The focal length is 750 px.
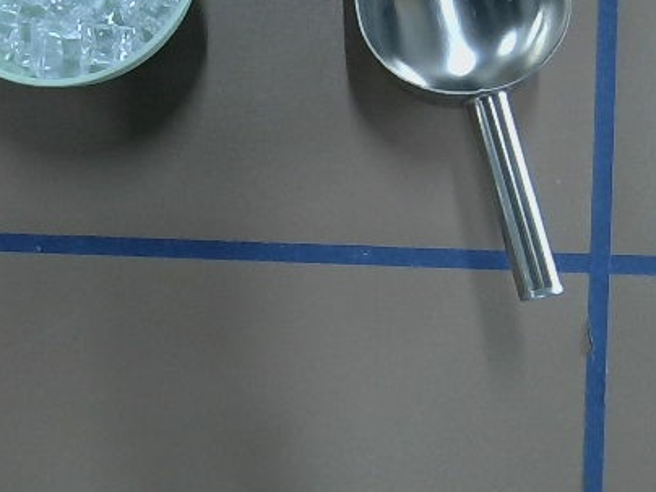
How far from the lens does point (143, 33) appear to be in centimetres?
34.7

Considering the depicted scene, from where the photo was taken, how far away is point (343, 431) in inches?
15.18

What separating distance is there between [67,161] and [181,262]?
7.9 centimetres

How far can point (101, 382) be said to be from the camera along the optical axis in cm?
38.2

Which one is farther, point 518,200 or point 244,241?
point 244,241

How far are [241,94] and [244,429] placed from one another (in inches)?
6.78

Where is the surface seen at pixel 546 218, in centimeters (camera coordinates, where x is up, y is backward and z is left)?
(1.4, -39.0, -11.1)

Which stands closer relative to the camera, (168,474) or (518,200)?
(518,200)

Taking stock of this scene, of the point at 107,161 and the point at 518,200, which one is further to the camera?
the point at 107,161

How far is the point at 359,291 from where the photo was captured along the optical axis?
38.7 cm

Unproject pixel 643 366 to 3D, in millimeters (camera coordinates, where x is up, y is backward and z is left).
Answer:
(-61, -390, -159)

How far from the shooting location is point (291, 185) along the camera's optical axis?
1.266ft

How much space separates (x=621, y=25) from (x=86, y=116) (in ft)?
0.915

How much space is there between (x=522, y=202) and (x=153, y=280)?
18.5 centimetres

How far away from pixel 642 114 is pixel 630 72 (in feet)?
0.073

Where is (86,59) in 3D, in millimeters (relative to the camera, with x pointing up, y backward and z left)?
(88, -346, 113)

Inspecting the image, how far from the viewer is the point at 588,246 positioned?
39.0cm

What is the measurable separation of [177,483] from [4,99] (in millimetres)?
218

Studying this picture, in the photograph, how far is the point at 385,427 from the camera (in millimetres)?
386

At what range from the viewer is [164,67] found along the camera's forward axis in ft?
1.262

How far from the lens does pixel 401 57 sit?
1.178 ft
